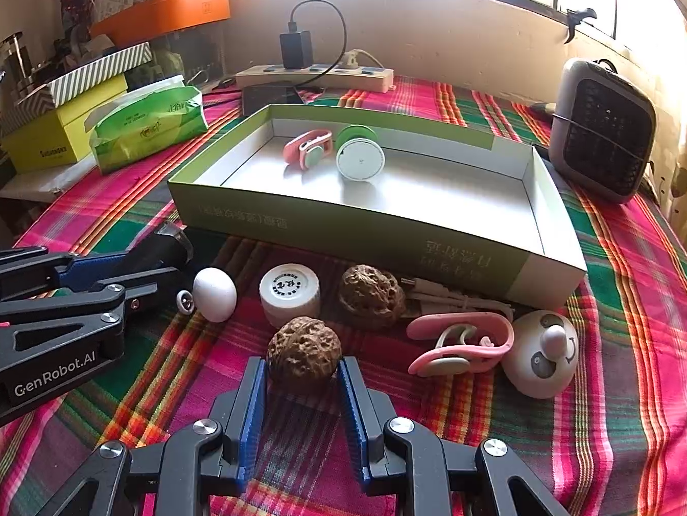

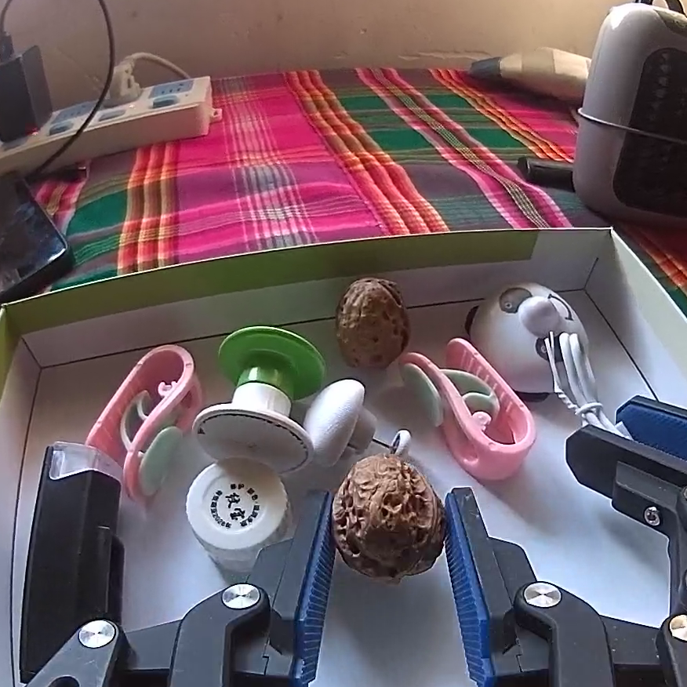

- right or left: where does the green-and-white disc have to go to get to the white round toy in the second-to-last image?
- right
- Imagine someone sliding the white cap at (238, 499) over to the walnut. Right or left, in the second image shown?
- right
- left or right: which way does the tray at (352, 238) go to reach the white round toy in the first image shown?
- right
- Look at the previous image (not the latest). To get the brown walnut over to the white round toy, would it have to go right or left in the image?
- right
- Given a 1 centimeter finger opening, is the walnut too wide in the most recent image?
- yes
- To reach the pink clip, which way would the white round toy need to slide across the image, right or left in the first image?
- left
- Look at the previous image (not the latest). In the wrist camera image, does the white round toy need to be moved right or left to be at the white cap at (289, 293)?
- left
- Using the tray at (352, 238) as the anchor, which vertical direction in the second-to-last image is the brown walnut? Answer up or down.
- down
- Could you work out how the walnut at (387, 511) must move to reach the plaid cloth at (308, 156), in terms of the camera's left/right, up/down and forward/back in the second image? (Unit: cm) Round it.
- 5 centimeters left / 16 centimeters up / 17 centimeters forward
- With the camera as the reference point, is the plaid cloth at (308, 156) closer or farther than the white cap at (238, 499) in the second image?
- farther
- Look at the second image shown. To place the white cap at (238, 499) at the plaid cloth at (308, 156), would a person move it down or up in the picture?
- up
